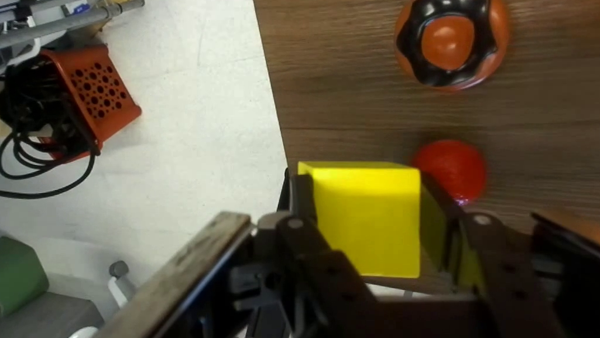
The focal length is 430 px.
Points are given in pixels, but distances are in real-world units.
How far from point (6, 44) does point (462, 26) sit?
0.916 metres

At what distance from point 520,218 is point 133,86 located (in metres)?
1.252

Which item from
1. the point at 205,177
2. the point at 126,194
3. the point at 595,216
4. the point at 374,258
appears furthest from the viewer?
the point at 126,194

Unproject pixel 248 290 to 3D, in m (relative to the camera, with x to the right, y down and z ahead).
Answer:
(-0.014, 0.033, 0.116)

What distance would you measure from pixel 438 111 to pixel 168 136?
1195mm

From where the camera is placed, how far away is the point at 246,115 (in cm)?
119.7

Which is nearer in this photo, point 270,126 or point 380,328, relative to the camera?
point 380,328

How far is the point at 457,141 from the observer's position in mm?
258

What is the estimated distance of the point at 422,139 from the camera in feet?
0.930

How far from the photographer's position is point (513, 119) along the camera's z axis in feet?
0.835

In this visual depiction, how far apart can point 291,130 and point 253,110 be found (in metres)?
0.876

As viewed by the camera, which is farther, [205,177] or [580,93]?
[205,177]

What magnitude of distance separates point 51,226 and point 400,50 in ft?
6.864

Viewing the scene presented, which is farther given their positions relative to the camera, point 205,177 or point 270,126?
point 205,177

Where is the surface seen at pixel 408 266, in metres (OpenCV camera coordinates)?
(0.039, 0.035, 0.157)

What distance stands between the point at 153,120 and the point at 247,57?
42.8cm

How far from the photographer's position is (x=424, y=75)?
238 millimetres

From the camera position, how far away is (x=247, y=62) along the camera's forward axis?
1.118 meters

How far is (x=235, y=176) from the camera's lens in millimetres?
1324

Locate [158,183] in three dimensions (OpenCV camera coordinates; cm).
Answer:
(-49.2, 5.1, 148.0)

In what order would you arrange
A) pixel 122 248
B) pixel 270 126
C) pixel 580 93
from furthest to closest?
pixel 122 248 > pixel 270 126 > pixel 580 93

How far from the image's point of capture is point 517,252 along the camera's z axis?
106 millimetres

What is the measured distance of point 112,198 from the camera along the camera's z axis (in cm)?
162.8
